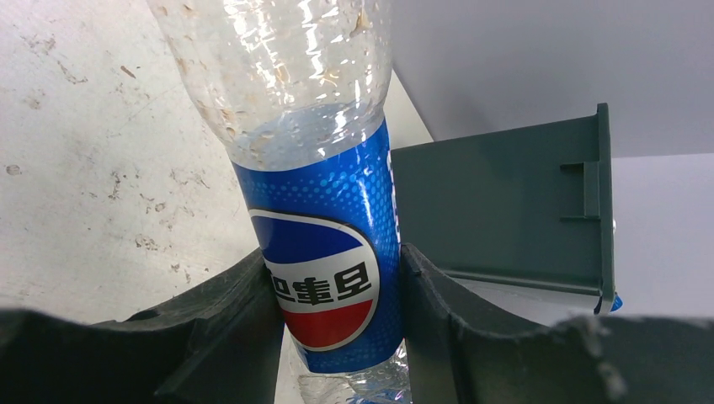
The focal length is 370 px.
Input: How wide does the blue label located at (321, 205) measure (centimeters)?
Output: 4.2 centimeters
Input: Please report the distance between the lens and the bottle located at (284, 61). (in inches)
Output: 3.5 inches
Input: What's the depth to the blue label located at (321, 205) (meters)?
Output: 0.099 meters
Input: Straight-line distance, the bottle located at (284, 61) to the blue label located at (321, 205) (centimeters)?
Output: 3.8 centimeters
